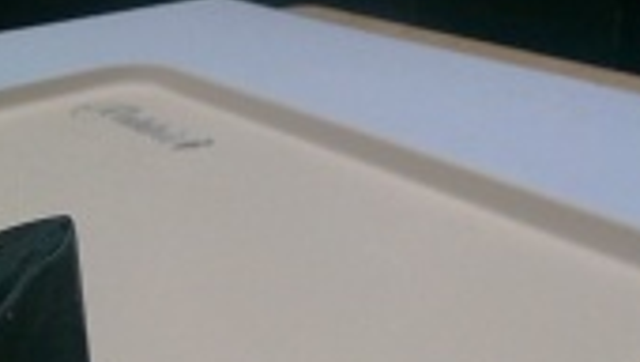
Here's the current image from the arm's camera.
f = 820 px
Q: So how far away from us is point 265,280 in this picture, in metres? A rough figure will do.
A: The depth is 0.28 metres.
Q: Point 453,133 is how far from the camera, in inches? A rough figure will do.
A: About 16 inches.
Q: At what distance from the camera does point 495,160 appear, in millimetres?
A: Roughly 379 millimetres from the viewpoint.
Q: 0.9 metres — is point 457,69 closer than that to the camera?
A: Yes
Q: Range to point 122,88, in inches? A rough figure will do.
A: It's about 19 inches away.
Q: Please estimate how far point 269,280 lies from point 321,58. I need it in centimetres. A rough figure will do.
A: Estimated: 30 centimetres.
